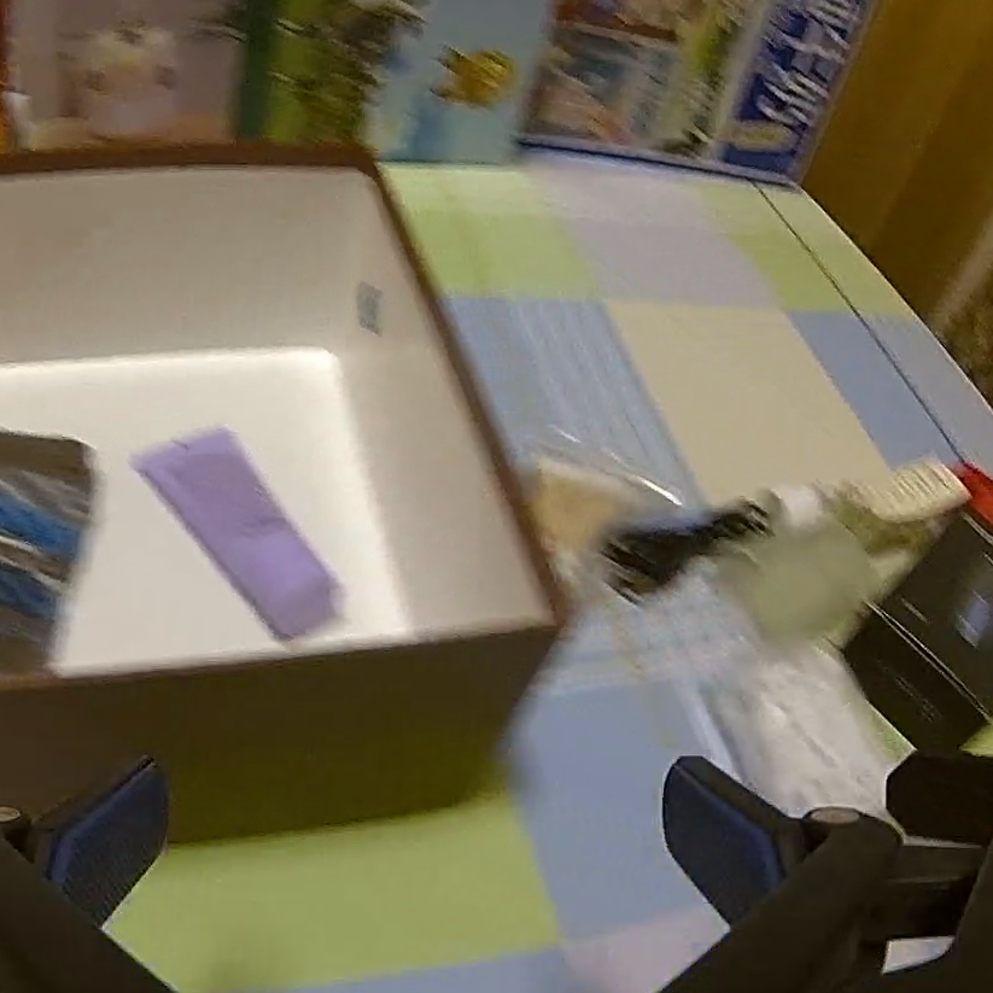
**If the photo were flipped vertically, which side would the brown box located at column 19, row 720 be on, right or left?
[A] right
[B] left**
[B]

**In a 1x2 grid whose cells are indexed by decreasing x, which cell contains the purple tube located at column 243, row 533, column 0 or column 1?
[A] column 1
[B] column 0**
[A]

**Does moving the brown box located at column 19, row 720 to the image centre require increasing its x-coordinate?
[A] no
[B] yes**
[B]

